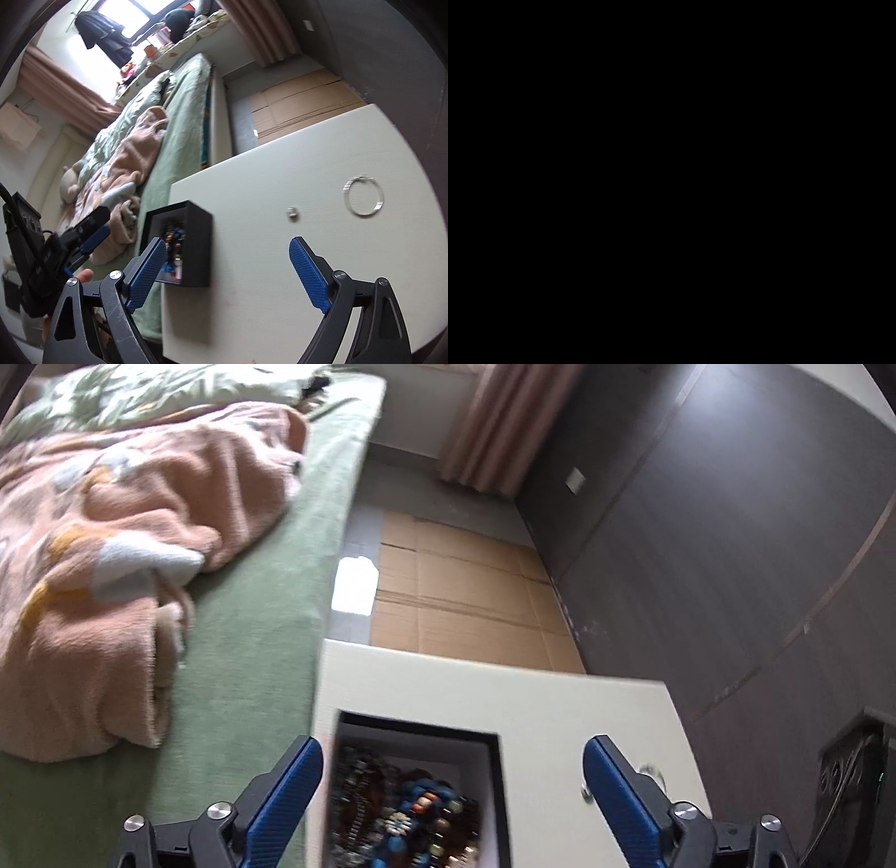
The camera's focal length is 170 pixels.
Q1. Please report the distance between the lens and the box at pixel (198,241). Roughly is fine. Say it as you would aloud.
A1. twenty-two centimetres

Q2. What's the z-distance of the spot at pixel (279,240) from the camera? Roughly is fine. Say it as you would aloud.
A2. twenty centimetres

Q3. depth check: the spot at pixel (255,93) beyond the spot at pixel (341,68)? Yes or no?
A3. yes

Q4. closer to camera: the spot at pixel (142,142) or the spot at pixel (111,118)?
A4. the spot at pixel (142,142)

Q5. Report the depth value at the spot at pixel (357,111). Roughly is fine. Say it as you would aloud.
A5. nineteen centimetres

Q6. camera to the spot at pixel (273,164) distance pls
Roughly is fine. Say it as you would aloud.
A6. twenty-five centimetres

Q7. How far does the box at pixel (198,241) sit from the spot at pixel (111,118)? Roughly is fine. Say it as you would aloud.
A7. two hundred three centimetres

